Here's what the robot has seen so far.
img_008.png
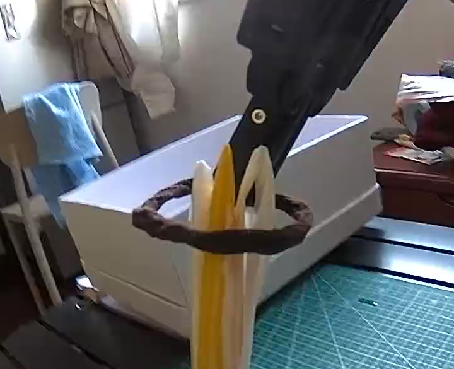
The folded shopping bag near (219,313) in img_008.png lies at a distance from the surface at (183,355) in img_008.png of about thirty centimetres.
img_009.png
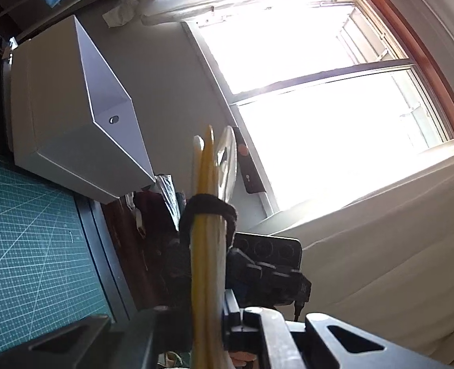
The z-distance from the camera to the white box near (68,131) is twenty-eight centimetres.
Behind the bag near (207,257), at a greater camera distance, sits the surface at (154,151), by one hundred seven centimetres.
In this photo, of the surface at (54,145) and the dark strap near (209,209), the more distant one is the surface at (54,145).
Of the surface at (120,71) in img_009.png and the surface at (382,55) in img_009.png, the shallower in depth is the surface at (120,71) in img_009.png.
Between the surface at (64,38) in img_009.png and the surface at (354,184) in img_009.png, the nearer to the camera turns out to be the surface at (64,38) in img_009.png.
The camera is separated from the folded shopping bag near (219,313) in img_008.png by ten centimetres.
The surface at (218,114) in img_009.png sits one hundred twenty-one centimetres from the camera.
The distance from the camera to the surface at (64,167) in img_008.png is one hundred nineteen centimetres.
